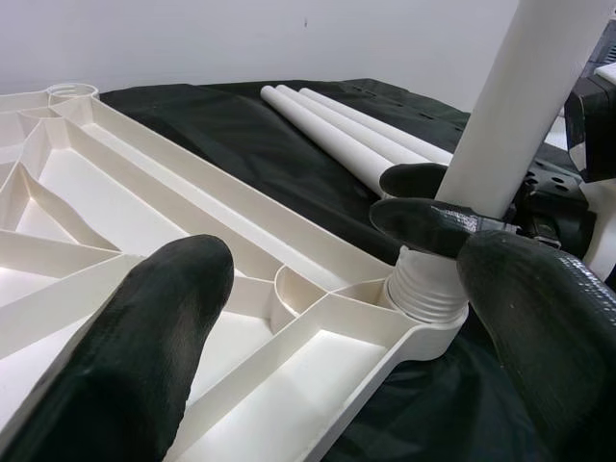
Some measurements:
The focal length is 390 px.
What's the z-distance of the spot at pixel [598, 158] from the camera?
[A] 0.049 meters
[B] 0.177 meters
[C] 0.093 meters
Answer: [B] 0.177 meters
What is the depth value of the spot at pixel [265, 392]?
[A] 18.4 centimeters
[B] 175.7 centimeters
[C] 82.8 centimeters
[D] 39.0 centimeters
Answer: [A] 18.4 centimeters
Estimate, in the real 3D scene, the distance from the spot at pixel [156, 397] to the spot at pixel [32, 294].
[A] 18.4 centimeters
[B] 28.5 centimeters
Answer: [A] 18.4 centimeters
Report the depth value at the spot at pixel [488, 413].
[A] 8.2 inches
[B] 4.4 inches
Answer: [A] 8.2 inches
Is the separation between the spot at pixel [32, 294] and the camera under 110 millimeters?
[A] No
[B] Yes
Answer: [A] No
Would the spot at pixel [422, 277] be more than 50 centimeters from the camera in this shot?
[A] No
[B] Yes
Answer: [A] No
